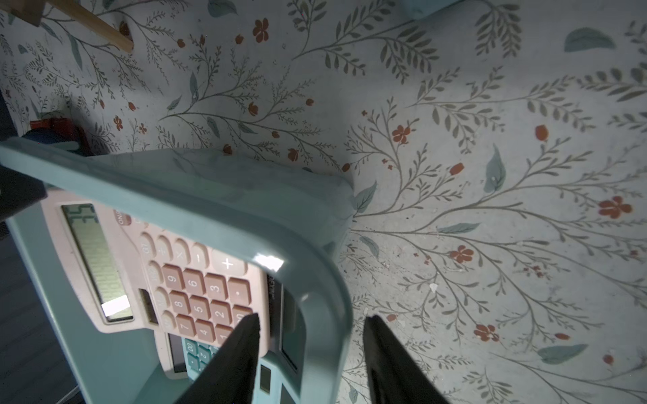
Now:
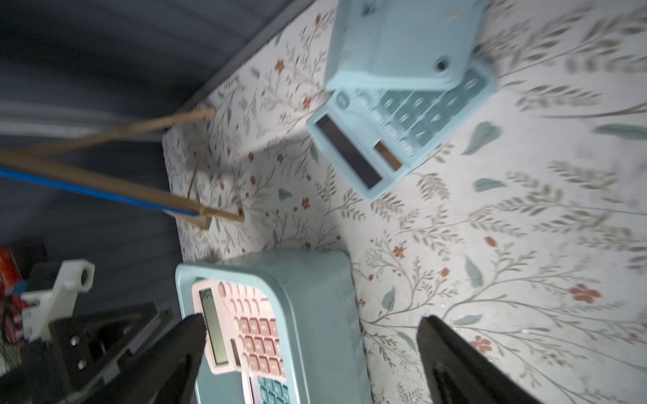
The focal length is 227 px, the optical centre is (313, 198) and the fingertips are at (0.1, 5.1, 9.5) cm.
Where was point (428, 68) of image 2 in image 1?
out of view
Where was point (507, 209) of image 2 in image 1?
[592, 87]
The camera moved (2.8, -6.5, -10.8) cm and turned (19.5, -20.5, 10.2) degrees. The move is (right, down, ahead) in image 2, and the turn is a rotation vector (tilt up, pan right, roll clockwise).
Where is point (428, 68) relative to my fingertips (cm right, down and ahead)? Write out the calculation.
In image 1: out of view, so can't triangulate
Depth ≈ 19.3 cm
Right of the camera ≈ 9.8 cm
Down from the camera ≈ -10.3 cm
Offset = (right, down, depth) - fingertips = (9.8, -10.3, 19.3) - (0.1, 5.1, 9.5) = (9.7, -15.4, 9.8) cm
Between the fingers? no
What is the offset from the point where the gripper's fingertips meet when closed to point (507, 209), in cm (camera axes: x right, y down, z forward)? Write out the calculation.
In image 1: (592, 87)
Lens distortion: small
Corrected for the turn = (592, 87) rotated by (-19.5, 20.5, -10.2) degrees = (803, 49)
Disparity in x = 803 - 507 = 296 px
Pixels from centre = 803 - 313 = 490 px
Depth = (focal length · move right - pixels from centre · move ahead) / disparity = (227 · 2.8 - 490 · (-10.8)) / 296 = (635.6 - (-5292)) / 296 = 5927.6 / 296 = 20.0 cm
Right of the camera = (x - centre x) · depth / focal length = (507 - 313) · 20.0 / 227 = 17.1 cm
Down from the camera = (y - centre y) · depth / focal length = (209 - 198) · 20.0 / 227 = 1.0 cm
Offset = (right, down, depth) - fingertips = (17.1, 1.0, 20.0) - (0.1, 5.1, 9.5) = (17.0, -4.1, 10.5) cm
Between the fingers? no
